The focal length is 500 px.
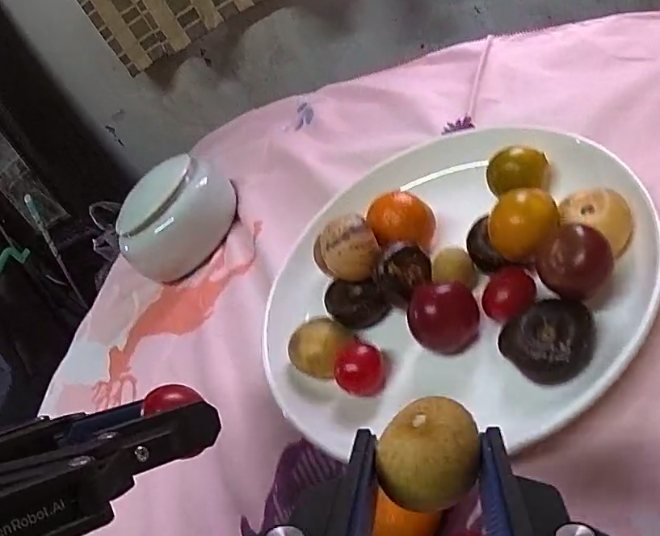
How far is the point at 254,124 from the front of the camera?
63.8 cm

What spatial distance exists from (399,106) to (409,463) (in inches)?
16.87

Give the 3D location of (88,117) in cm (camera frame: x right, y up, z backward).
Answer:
(-78.7, 48.5, -141.0)

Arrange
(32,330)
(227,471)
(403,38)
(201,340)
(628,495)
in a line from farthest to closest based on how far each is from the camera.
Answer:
1. (32,330)
2. (403,38)
3. (201,340)
4. (227,471)
5. (628,495)

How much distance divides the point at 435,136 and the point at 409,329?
21.1 cm

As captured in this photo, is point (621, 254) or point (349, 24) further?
point (349, 24)

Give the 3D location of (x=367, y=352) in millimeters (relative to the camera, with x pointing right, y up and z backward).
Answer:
(21, -48, -279)

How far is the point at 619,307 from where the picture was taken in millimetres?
228

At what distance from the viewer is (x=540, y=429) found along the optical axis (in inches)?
7.42

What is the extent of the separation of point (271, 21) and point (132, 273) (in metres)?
0.71

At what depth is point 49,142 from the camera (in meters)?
1.30

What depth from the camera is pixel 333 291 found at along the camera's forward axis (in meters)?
0.33

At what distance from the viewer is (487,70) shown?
43.5 cm

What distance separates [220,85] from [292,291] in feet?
3.26

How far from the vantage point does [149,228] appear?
0.47m

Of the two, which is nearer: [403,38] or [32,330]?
[403,38]

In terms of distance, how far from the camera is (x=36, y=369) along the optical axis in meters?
1.74

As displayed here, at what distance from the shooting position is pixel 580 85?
0.36 meters

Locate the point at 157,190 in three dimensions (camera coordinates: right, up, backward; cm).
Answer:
(-17.5, 7.9, -47.9)

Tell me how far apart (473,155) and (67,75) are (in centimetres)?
142.3

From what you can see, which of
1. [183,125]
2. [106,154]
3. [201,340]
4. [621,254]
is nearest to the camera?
[621,254]

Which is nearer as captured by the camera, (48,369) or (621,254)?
(621,254)

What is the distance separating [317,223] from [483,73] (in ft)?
0.72
